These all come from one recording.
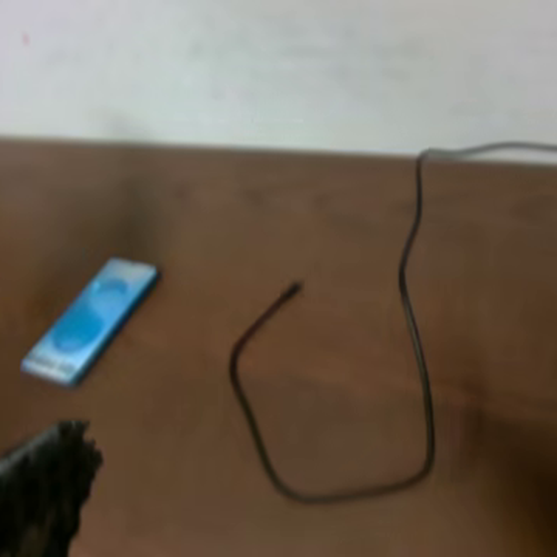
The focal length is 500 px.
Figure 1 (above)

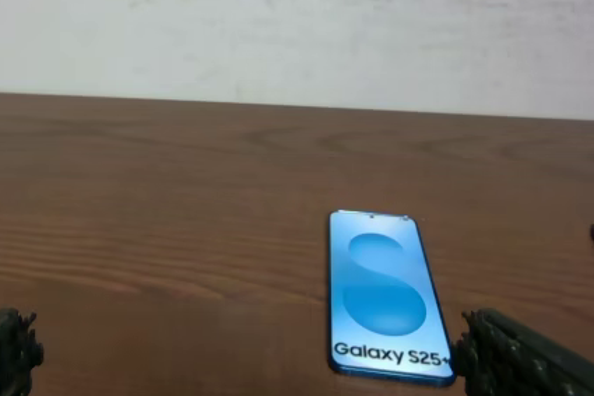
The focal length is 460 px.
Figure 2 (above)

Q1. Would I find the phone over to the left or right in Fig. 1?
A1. left

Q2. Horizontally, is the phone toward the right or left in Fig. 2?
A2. right

